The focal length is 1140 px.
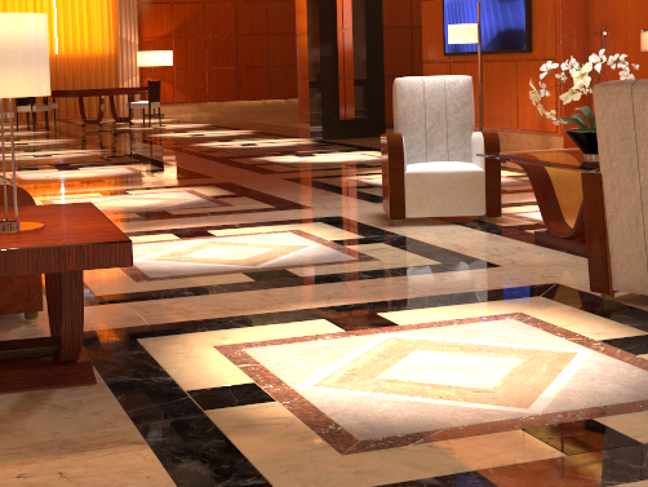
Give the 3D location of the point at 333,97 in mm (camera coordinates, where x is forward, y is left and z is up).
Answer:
(16195, -138, 2077)

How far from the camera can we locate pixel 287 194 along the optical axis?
9541 mm

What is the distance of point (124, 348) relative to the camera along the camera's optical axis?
445cm

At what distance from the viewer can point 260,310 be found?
5.06 meters

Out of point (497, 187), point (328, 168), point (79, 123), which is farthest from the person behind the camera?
point (79, 123)

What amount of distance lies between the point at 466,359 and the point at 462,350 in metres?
0.13

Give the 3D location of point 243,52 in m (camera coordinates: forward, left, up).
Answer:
(27.53, 1.96, 4.65)

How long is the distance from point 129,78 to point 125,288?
21.5m

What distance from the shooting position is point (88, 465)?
315cm

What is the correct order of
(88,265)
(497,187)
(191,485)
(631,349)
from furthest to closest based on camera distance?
(497,187) > (631,349) > (88,265) > (191,485)

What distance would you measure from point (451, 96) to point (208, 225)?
1890 millimetres

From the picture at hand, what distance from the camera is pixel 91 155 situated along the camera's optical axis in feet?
47.7

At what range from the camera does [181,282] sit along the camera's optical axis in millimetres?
5768

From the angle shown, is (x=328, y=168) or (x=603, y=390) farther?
(x=328, y=168)

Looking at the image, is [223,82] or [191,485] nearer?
[191,485]

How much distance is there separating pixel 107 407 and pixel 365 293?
6.33 ft

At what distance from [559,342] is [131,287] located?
7.37ft

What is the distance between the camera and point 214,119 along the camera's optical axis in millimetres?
23811

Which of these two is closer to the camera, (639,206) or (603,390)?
(603,390)

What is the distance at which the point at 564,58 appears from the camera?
1190 cm

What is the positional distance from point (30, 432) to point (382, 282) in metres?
2.51

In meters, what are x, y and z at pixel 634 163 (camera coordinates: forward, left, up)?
(4.78, -1.28, 0.33)

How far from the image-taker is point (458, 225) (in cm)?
750
